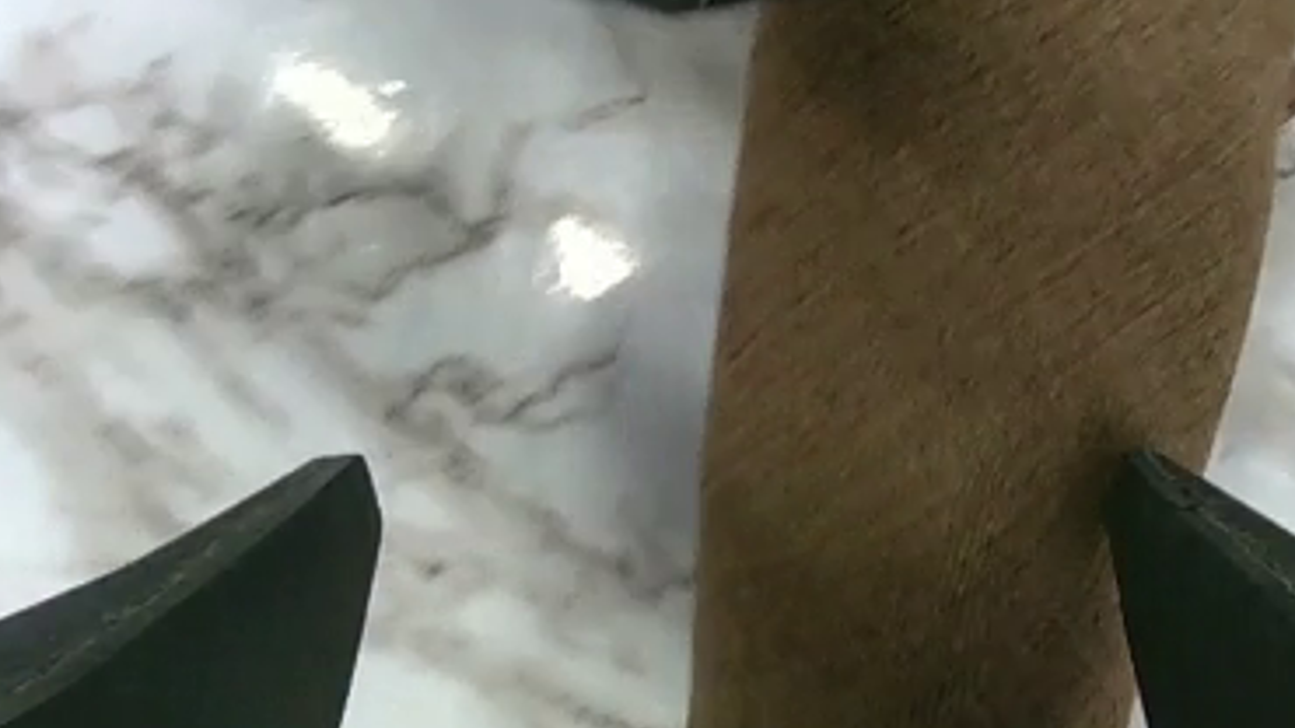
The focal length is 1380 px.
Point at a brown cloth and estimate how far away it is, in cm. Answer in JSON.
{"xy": [1006, 183], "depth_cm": 13.8}
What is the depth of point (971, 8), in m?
0.13
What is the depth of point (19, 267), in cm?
20.2
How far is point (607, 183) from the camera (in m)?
0.18
